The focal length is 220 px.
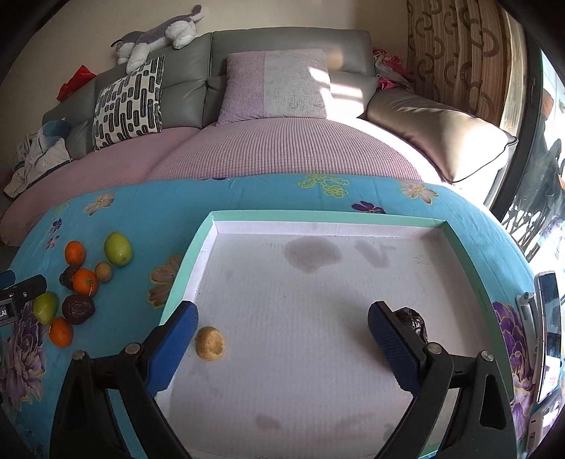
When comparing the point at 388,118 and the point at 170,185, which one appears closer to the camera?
the point at 170,185

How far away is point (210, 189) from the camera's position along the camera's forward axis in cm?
32.7

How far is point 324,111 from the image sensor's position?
612 millimetres

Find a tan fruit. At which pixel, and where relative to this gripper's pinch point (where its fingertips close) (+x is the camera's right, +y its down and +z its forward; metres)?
(209, 343), offset (-0.053, 0.036, 0.008)

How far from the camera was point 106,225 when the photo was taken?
275 millimetres

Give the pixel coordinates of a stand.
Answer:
(528, 326)

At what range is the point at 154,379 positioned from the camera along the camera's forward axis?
0.058 meters

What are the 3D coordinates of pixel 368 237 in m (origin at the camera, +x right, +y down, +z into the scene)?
(0.102, -0.006, 0.239)

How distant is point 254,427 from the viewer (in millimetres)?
111

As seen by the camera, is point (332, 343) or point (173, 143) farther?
point (173, 143)

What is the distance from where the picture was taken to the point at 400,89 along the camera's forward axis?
0.688m

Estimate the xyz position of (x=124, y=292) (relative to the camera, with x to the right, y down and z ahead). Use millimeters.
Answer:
(-176, 56, 192)

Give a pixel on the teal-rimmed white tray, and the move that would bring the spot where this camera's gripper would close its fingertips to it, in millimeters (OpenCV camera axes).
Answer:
(328, 216), offset (50, -65, 100)

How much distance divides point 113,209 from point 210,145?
283mm

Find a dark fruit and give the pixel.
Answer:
[411, 322]

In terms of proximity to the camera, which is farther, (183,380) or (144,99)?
(144,99)

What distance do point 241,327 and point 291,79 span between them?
0.750 m

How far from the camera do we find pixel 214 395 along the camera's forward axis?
12.7 cm

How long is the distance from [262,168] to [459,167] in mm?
468

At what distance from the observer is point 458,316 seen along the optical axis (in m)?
0.157

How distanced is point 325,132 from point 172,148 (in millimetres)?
503
